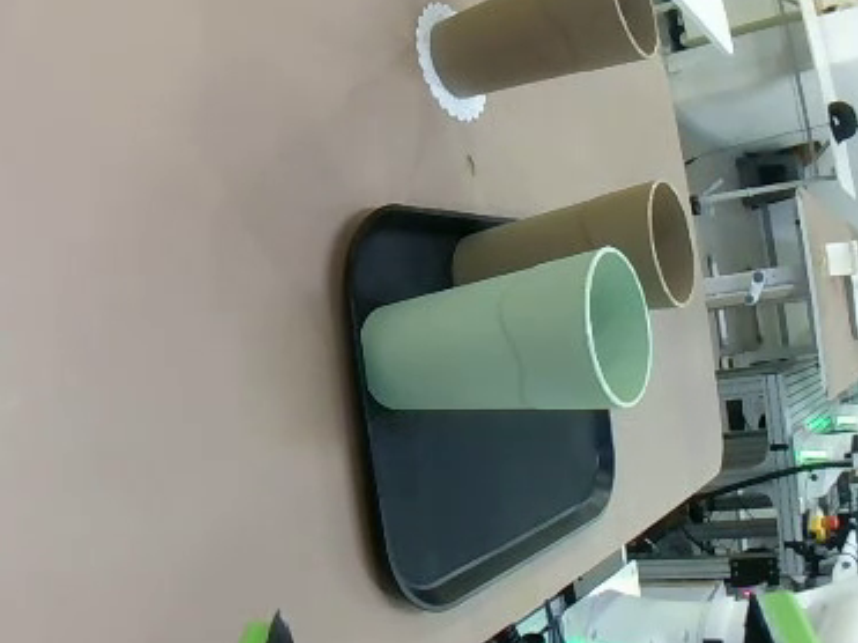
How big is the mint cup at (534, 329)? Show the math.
Real size ≈ 17.2 cm
Edge pixels: (361, 329), (651, 329)
Apparent size = 651 - 361 = 290 px
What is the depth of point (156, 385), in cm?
37.4
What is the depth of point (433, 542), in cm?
53.6
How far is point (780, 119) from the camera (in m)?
4.045
